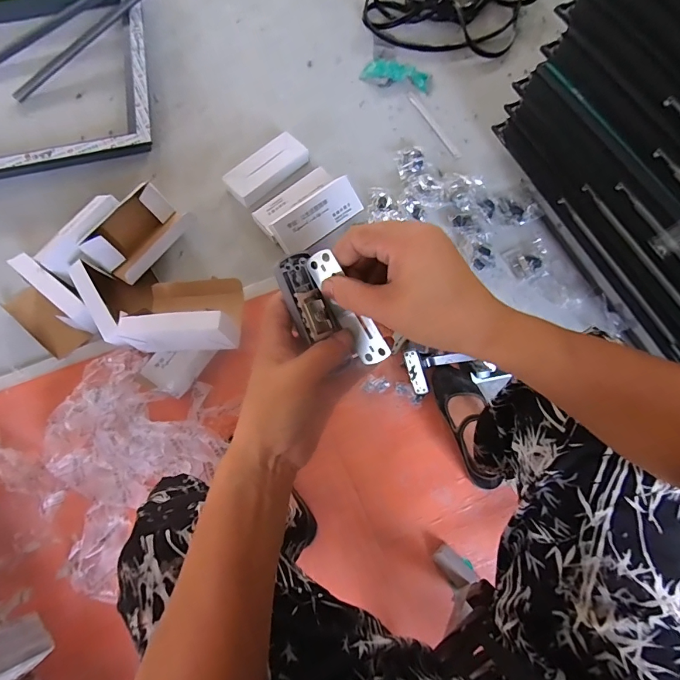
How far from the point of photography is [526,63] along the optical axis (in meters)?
1.203

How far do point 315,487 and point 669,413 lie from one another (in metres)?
0.631

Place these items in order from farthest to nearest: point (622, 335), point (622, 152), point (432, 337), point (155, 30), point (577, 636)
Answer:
point (155, 30) > point (622, 335) > point (622, 152) > point (577, 636) > point (432, 337)

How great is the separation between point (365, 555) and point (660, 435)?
61.9 cm

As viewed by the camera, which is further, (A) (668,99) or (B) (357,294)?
(A) (668,99)

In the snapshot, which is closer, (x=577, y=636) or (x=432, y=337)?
(x=432, y=337)

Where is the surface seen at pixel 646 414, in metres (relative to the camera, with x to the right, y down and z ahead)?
(0.206, 0.050, 0.266)

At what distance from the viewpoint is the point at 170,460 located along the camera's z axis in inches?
28.98

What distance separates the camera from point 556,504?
35.8 cm

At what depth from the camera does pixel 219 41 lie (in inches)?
51.11

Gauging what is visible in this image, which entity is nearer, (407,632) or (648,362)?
(648,362)

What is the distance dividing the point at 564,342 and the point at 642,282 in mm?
767

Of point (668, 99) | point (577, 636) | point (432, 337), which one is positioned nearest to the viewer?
point (432, 337)

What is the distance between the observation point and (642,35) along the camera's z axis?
0.690 meters

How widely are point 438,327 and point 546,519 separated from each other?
245 mm

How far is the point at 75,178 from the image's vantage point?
105.4 centimetres

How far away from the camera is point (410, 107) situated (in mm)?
1169

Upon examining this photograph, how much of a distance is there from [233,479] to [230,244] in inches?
33.73

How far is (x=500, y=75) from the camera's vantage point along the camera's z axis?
4.016 ft

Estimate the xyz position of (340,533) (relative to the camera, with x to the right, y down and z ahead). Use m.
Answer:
(0.002, 0.373, 0.763)

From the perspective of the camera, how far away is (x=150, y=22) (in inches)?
51.65

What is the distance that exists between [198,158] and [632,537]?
117.5cm

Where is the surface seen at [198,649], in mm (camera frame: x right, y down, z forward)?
(-84, 184, 235)
